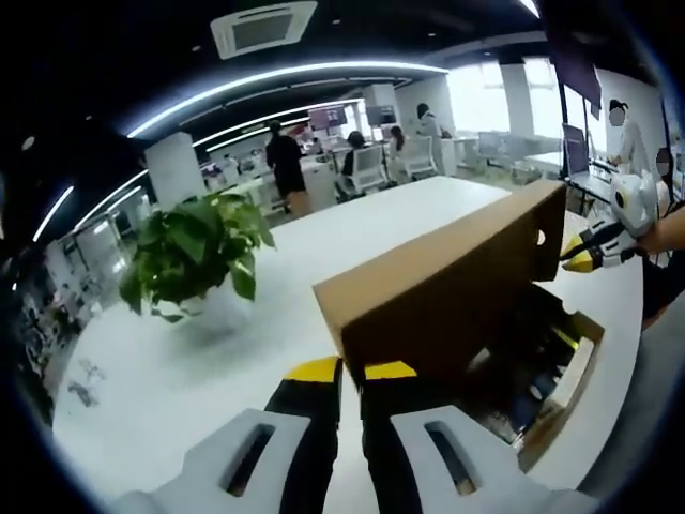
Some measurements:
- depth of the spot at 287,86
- ~3.91 m
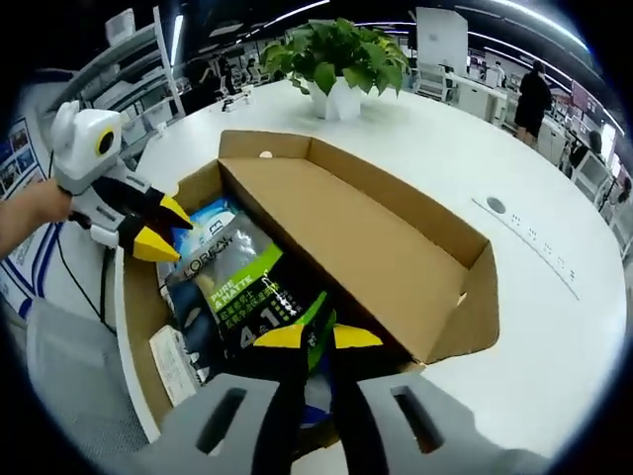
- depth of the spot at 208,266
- ~0.17 m
